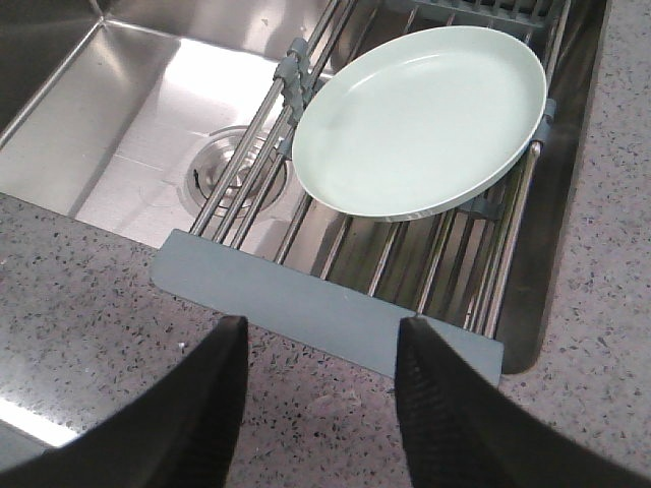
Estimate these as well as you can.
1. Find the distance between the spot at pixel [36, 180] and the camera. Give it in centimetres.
That's 55.8 cm.
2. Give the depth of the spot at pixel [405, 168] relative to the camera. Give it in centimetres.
Roughly 36.9 cm from the viewpoint.
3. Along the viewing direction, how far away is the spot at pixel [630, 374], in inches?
The depth is 9.3 in.
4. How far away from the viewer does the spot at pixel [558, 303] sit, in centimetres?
I'd estimate 25.6 cm.
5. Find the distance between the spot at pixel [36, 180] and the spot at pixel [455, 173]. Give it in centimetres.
46.0 cm or so.
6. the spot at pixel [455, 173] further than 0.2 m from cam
yes
